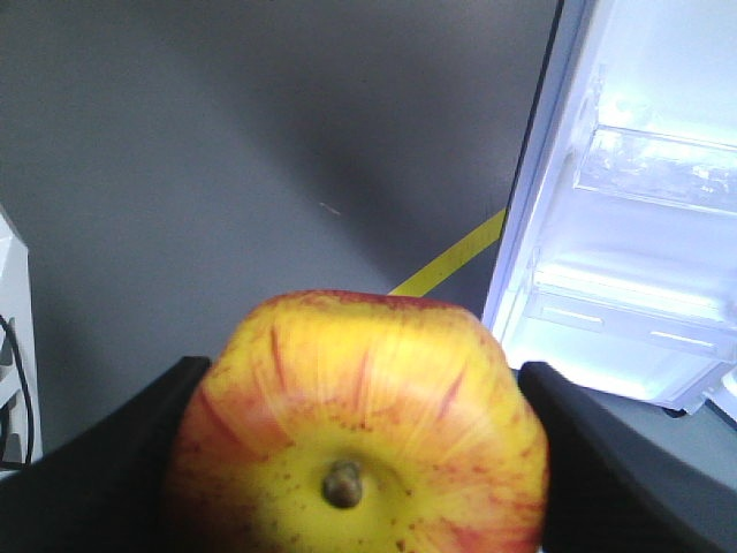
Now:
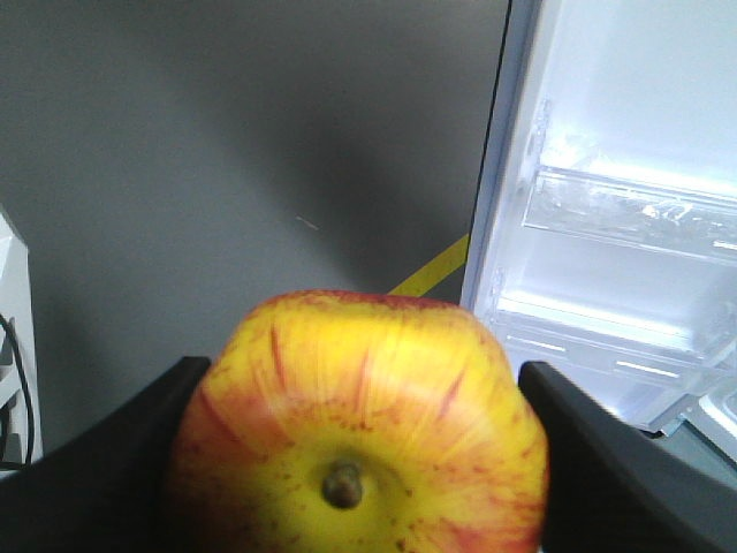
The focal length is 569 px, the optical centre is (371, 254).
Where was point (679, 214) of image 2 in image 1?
[726, 174]
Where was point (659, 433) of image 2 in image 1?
[682, 412]
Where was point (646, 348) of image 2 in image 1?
[680, 319]
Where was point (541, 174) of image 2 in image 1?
[598, 133]
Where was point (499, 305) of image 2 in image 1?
[534, 278]
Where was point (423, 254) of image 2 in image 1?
[445, 239]
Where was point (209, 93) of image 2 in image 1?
[230, 84]
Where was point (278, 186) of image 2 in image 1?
[300, 173]
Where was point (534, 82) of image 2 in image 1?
[592, 44]
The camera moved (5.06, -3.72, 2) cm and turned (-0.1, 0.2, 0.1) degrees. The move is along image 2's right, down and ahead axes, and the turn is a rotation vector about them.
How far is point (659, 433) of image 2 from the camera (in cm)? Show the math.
Match in image 1: (682, 412)
Lens distortion: small
Without the rotation = (682, 412) rotated by (0.1, -0.2, -0.1) degrees = (680, 410)
Shift in y = 410 − 433 = -23 px
Pixels from centre = 410 − 254 = 156 px
Depth = (focal length × move down − pixels from centre × move ahead) / shift = (569 × (-3.72) − 156 × 2) / (-23) = (-2116.68 − 312) / (-23) = -2428.68 / (-23) = 105.6 cm
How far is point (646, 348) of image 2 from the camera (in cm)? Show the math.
Match in image 1: (680, 319)
Lens distortion: small
Without the rotation = (680, 319) rotated by (0.1, -0.2, -0.1) degrees = (677, 317)
Shift in x = 677 − 646 = 31 px
Pixels from centre = 677 − 371 = 306 px
Depth = (focal length × move right − pixels from centre × move ahead) / shift = (569 × 5.06 − 306 × 2) / 31 = (2879.14 − 612) / 31 = 2267.14 / 31 = 73.1 cm
